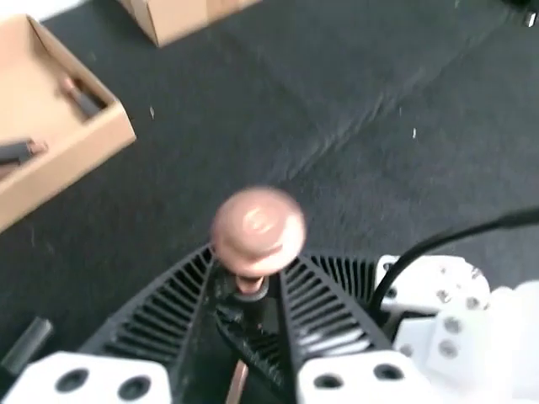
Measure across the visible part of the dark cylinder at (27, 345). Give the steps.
Physical span ≈ 1.5 cm
Edge pixels: (19, 339), (36, 353)
Span in pixels = √((36 - 19)² + (353 - 339)²) = 22 px
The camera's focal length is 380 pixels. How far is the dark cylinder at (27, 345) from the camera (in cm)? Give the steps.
Distance = focal length × physical span / span in pixels = 380 × 1.5 / 22 = 25.9 cm
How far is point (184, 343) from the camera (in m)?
0.09
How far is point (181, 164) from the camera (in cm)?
33.1
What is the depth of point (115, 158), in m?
0.33
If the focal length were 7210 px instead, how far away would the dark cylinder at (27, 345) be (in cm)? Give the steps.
Distance = focal length × physical span / span in pixels = 7210 × 1.5 / 22 = 491.6 cm
